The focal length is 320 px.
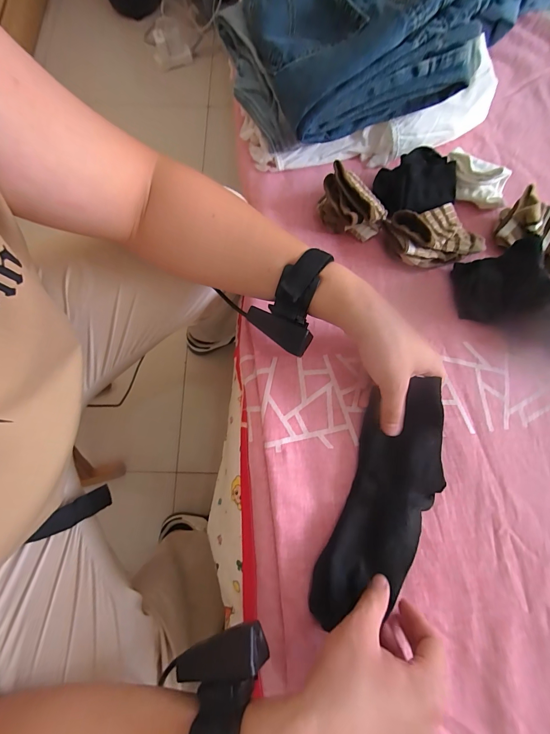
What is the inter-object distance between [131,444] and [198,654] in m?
0.673

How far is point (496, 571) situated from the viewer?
335mm

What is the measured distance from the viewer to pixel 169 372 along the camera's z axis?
90.1cm

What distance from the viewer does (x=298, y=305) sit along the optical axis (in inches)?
12.41

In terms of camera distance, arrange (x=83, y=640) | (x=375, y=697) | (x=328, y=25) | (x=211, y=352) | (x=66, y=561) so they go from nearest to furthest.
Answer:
1. (x=375, y=697)
2. (x=83, y=640)
3. (x=66, y=561)
4. (x=328, y=25)
5. (x=211, y=352)

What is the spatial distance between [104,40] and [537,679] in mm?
2015

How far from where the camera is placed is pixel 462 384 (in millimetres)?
397

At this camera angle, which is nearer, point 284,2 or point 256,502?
point 256,502

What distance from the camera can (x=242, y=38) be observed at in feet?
1.477

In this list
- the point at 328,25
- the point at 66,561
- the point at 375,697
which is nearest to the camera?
the point at 375,697

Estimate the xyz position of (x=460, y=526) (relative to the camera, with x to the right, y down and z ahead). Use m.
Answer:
(0.202, 0.174, 0.349)

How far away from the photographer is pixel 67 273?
1.234 feet

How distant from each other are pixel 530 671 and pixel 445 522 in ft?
0.479

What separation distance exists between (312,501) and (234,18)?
0.663m

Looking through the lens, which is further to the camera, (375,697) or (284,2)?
(284,2)

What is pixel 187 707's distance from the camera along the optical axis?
0.238 metres

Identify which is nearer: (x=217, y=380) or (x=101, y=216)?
(x=101, y=216)

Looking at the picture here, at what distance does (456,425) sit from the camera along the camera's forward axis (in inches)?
14.90

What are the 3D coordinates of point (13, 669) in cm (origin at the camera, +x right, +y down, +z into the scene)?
(-23.2, 26.8, 28.4)

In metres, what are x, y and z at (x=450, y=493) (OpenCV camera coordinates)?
(0.197, 0.142, 0.359)

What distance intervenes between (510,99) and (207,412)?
0.883 metres

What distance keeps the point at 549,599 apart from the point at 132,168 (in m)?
0.573

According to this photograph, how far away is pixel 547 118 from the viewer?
51.0 cm
